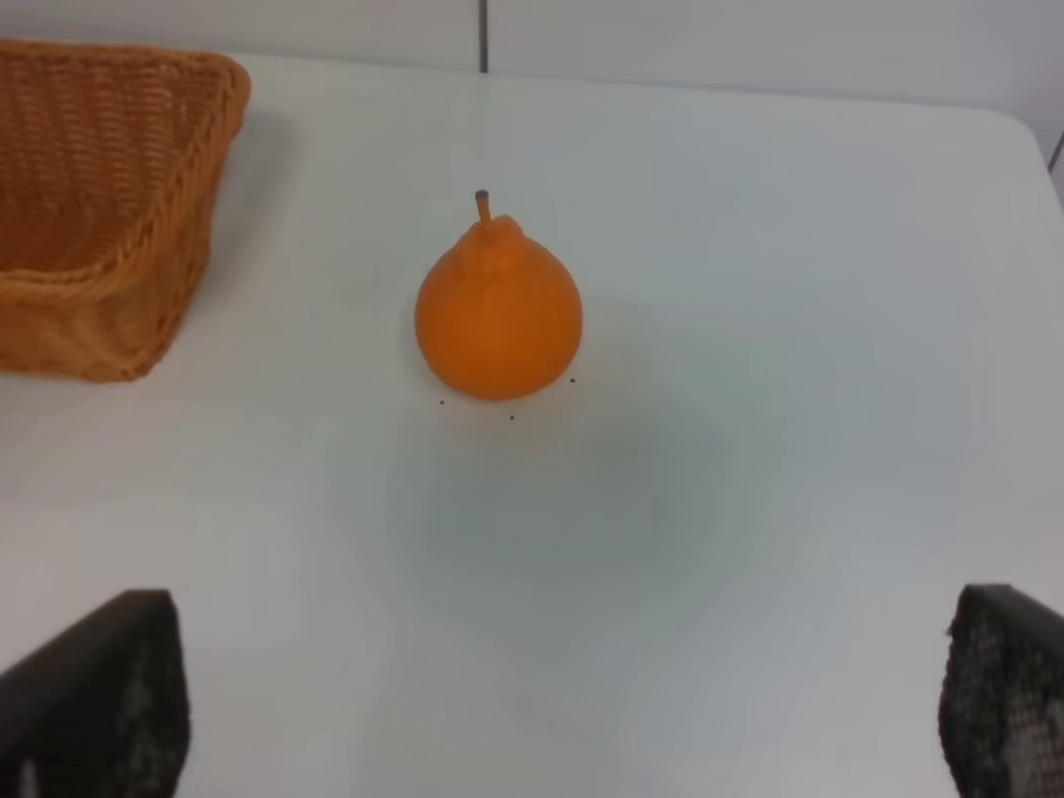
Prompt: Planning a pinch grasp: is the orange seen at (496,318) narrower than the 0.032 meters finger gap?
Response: No.

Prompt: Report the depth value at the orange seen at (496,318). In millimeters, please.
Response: 457

